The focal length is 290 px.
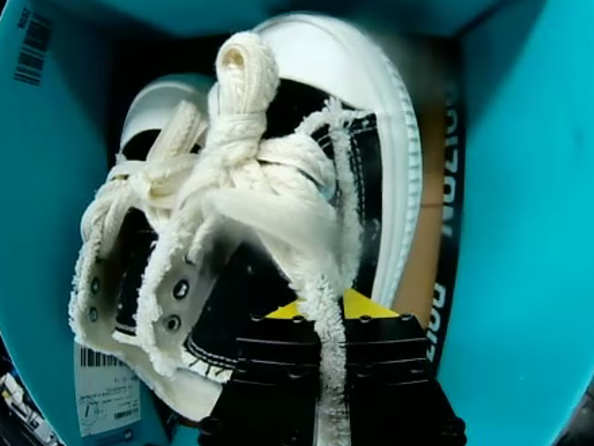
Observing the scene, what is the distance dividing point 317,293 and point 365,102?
0.076m

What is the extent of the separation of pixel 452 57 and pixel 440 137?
0.211ft

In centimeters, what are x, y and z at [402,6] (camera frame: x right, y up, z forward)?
(6.2, 13.4, 13.1)

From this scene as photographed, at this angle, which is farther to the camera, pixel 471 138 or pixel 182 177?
pixel 471 138

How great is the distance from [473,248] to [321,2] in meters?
0.184

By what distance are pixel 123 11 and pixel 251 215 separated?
0.171m

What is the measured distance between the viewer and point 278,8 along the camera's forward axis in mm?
145

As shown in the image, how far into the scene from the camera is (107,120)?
0.542 feet

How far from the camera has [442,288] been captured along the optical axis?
191 millimetres

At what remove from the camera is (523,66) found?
3.83 inches

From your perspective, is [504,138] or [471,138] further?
[471,138]

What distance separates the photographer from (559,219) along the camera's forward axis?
8.9 cm

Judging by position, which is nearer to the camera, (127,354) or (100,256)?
(100,256)

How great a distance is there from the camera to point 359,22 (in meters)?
0.158

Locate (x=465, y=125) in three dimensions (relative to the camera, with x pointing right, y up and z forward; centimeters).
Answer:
(11.2, 6.4, 16.0)

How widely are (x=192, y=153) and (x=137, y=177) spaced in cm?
3.3

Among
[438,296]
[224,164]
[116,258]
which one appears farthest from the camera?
[438,296]

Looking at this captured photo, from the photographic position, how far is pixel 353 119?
106mm

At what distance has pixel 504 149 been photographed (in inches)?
4.91

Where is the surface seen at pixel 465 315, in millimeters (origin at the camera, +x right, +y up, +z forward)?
(111, -67, 163)

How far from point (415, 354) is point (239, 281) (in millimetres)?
72

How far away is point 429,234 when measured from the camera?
0.658 feet

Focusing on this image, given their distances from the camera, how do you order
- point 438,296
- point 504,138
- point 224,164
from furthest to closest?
point 438,296
point 504,138
point 224,164
